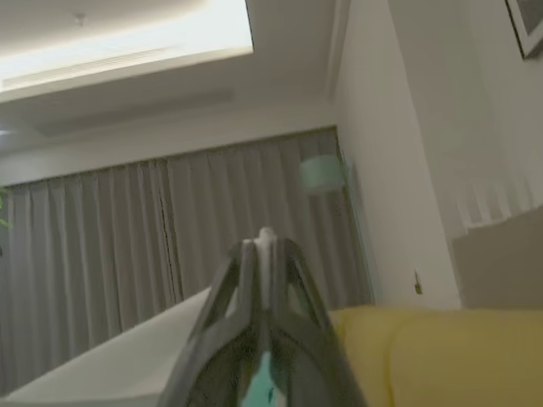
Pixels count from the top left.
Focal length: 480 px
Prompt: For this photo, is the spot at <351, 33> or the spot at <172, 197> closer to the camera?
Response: spot at <351, 33>

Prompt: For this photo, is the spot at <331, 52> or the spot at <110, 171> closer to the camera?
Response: spot at <331, 52>

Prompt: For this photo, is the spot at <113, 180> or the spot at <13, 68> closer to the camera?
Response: spot at <13, 68>

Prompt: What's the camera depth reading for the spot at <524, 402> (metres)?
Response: 0.58

